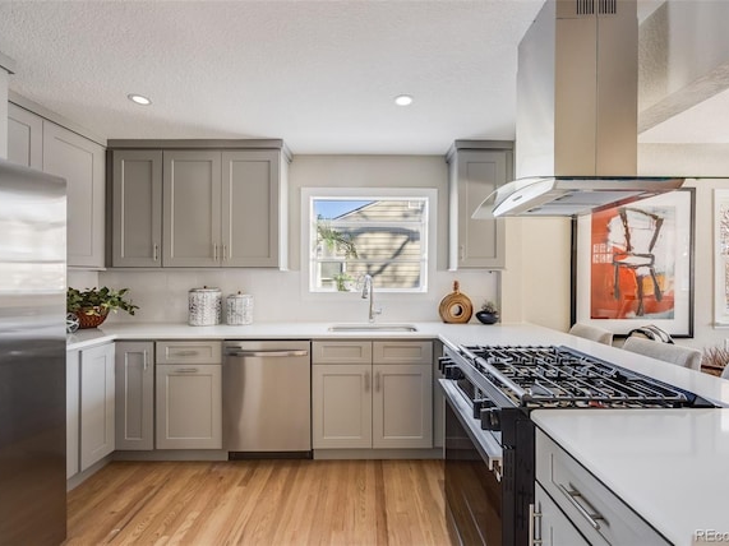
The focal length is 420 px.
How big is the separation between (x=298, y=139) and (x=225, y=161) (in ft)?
1.92

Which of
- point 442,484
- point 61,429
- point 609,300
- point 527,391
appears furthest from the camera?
point 609,300

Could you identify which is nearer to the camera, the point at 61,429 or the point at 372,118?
the point at 61,429

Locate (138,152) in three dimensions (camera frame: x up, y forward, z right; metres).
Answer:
(0.93, 3.21, -1.74)

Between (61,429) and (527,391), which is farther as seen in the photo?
(61,429)

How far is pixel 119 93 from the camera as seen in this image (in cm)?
240

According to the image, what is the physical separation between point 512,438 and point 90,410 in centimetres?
258

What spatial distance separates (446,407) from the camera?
2.14m

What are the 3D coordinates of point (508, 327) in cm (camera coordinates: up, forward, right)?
(-42, 317, 111)

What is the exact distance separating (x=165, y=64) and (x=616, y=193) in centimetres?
215

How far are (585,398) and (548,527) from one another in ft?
1.23

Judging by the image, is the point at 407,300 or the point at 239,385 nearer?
the point at 239,385

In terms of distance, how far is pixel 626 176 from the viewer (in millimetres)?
1508

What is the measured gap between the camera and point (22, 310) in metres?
1.72

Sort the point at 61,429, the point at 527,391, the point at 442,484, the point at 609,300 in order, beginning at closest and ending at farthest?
1. the point at 527,391
2. the point at 61,429
3. the point at 442,484
4. the point at 609,300

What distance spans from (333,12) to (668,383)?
1868mm

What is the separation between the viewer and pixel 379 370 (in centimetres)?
293

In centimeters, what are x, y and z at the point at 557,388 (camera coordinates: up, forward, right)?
(-38, 137, 64)

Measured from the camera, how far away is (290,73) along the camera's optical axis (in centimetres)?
213

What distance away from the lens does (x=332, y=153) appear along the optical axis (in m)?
3.54

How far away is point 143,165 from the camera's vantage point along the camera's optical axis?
3.22m

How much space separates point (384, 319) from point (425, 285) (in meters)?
0.46

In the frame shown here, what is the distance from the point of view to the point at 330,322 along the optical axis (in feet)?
11.6
